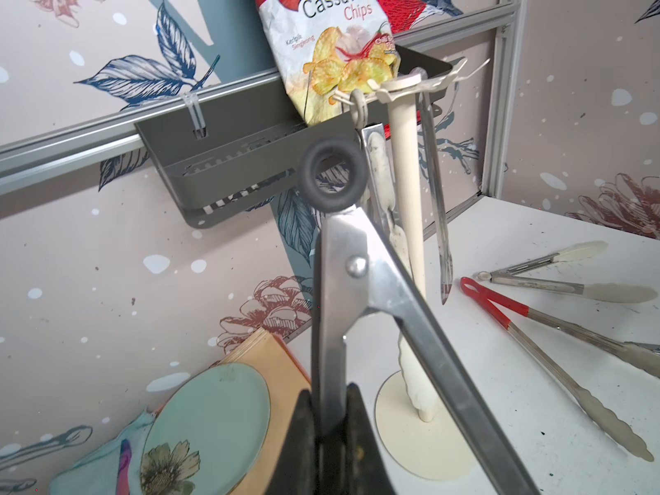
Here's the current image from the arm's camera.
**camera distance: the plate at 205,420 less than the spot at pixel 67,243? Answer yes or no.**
No.

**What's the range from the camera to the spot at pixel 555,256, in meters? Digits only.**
0.564

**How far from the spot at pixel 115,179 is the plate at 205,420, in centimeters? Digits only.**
36.2

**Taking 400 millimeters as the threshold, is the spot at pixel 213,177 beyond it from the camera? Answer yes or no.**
No.

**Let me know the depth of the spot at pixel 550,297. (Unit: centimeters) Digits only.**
51.8

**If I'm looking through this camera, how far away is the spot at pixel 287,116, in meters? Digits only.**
0.394

